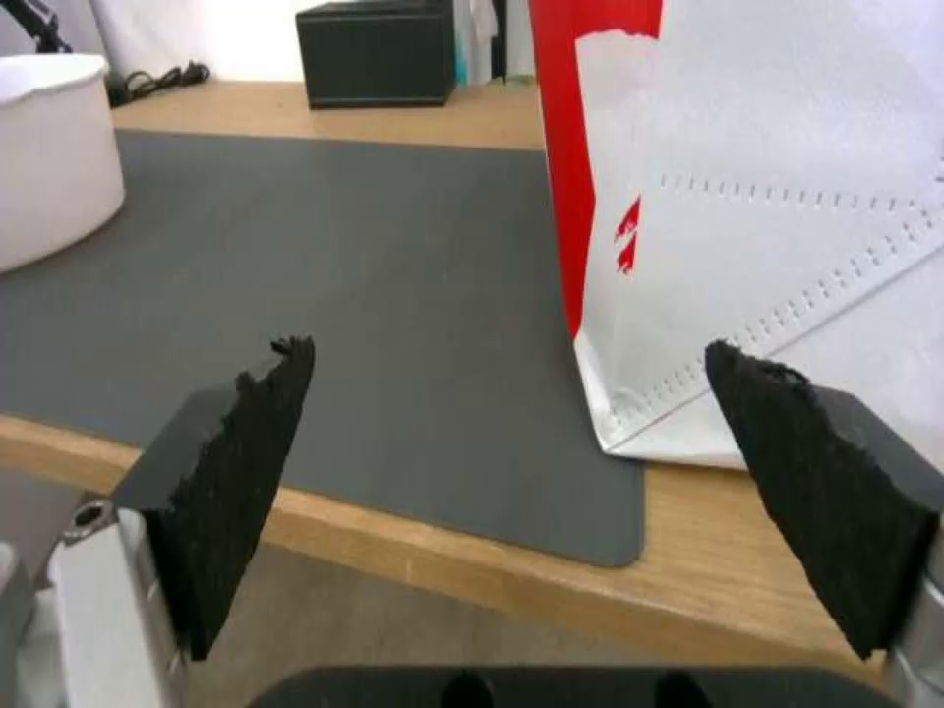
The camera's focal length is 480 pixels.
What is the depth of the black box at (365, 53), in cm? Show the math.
Actual size ~ 21.5 cm
Edge pixels: (301, 55), (454, 51)
Size in pixels = sqrt((454 - 301)**2 + (55 - 51)**2) = 153 px
Depth = focal length * actual size / size in pixels = 480 * 21.5 / 153 = 67.5 cm
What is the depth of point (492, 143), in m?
0.55
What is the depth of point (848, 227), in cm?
16.2
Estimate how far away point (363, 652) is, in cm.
97.7
